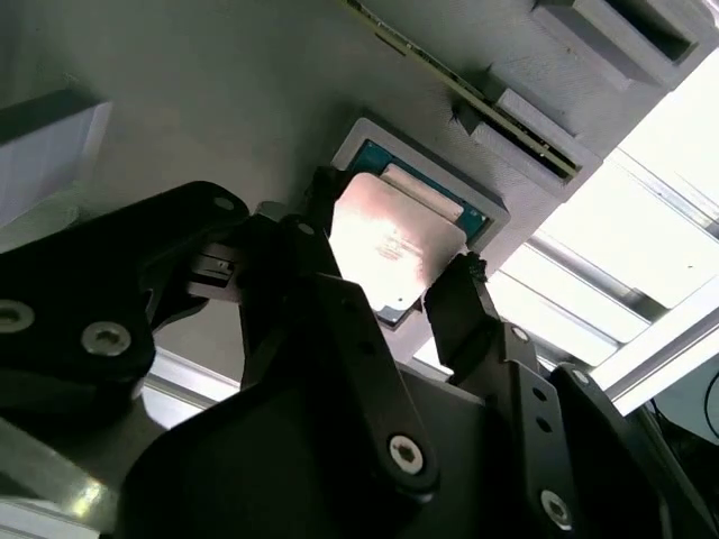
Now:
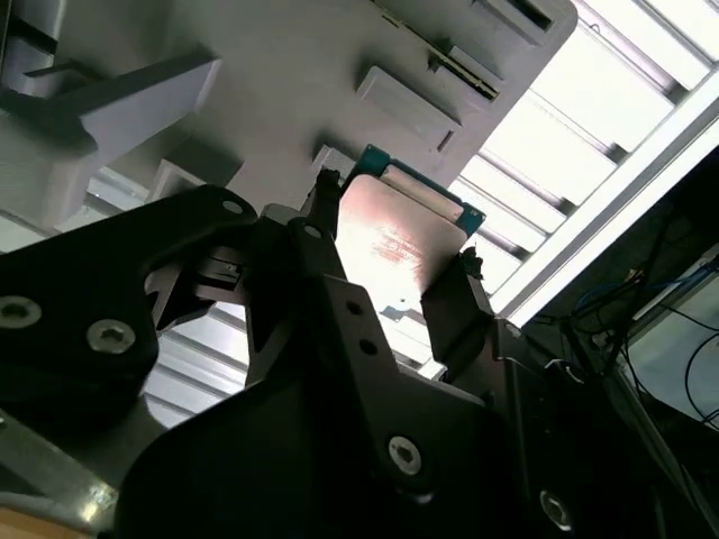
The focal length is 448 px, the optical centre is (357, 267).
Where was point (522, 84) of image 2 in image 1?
[610, 142]
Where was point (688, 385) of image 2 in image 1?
[707, 410]
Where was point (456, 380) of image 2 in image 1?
on the gripper
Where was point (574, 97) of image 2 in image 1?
[683, 158]
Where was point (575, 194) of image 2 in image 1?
[666, 294]
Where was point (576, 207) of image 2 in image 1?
[665, 309]
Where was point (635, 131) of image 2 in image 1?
out of view
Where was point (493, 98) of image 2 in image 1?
[569, 176]
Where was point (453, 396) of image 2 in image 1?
on the gripper
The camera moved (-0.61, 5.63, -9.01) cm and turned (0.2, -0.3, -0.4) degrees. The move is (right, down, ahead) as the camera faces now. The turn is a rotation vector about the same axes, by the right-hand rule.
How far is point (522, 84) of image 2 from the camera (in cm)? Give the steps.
Match in image 1: (610, 142)
Lens distortion: small
Corrected for the turn = (610, 142) rotated by (-0.2, 0.3, 0.4) degrees = (614, 145)
Disparity in x = 614 − 522 = 92 px
Pixels from centre = 614 − 357 = 257 px
Depth = (focal length × move right − pixels from centre × move ahead) ÷ disparity = (448 × (-0.61) − 257 × (-9.01)) ÷ 92 = (-273.28 − (-2315.57)) ÷ 92 = 2042.29 ÷ 92 = 22.2 cm
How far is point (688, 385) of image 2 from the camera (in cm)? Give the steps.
Match in image 1: (707, 410)
Lens distortion: small
Corrected for the turn = (707, 410) rotated by (-0.2, 0.3, 0.4) degrees = (710, 415)
Disparity in y = 415 − 385 = 30 px
Pixels from centre = 415 − 267 = 148 px
Depth = (focal length × move down − pixels from centre × move ahead) ÷ disparity = (448 × 5.63 − 148 × (-9.01)) ÷ 30 = (2522.24 − (-1333.48)) ÷ 30 = 3855.72 ÷ 30 = 128.5 cm
